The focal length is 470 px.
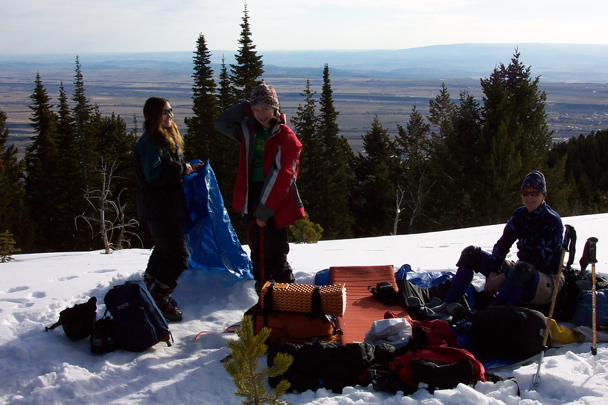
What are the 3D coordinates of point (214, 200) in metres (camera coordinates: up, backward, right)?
(0.02, -4.86, -0.91)

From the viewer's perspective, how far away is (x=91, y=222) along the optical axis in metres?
29.9

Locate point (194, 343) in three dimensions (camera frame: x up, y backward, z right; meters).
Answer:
(-1.14, -3.85, -0.89)

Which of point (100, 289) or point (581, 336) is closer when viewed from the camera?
point (581, 336)

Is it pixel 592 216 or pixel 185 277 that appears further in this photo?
pixel 592 216

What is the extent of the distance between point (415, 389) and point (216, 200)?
2.80 meters

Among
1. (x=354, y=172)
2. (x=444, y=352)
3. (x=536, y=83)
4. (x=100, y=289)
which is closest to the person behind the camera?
(x=444, y=352)

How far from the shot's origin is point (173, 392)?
3.06 metres

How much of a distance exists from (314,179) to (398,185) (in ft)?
18.0

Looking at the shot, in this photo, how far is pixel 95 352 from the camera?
3462 millimetres

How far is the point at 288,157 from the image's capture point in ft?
13.3

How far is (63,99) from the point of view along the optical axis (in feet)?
109

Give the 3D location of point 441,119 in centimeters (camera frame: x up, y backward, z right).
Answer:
(651, -3635, 1075)

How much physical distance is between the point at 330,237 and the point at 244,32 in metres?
13.4

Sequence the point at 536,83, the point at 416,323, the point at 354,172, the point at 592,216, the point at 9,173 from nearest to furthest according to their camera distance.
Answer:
the point at 416,323 < the point at 592,216 < the point at 536,83 < the point at 9,173 < the point at 354,172

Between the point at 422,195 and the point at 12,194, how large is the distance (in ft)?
76.9

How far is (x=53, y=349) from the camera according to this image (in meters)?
3.40

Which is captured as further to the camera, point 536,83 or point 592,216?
point 536,83

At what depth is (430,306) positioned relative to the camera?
4389 millimetres

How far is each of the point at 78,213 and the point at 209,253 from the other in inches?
1086

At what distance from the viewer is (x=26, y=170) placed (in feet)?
109

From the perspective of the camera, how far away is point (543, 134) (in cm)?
2460

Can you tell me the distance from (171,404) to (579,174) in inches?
1901
